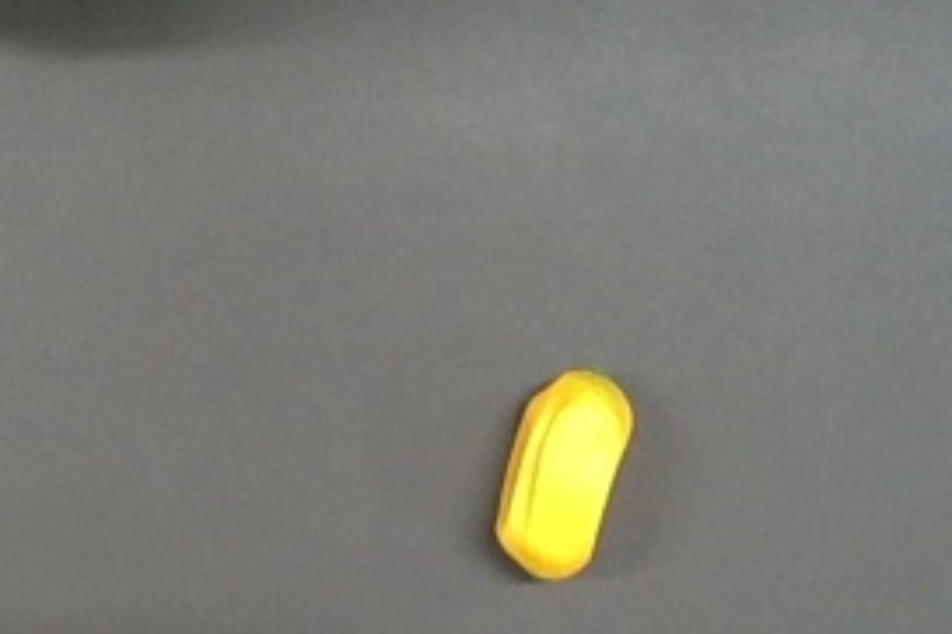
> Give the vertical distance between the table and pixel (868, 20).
0 millimetres
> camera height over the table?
555 millimetres
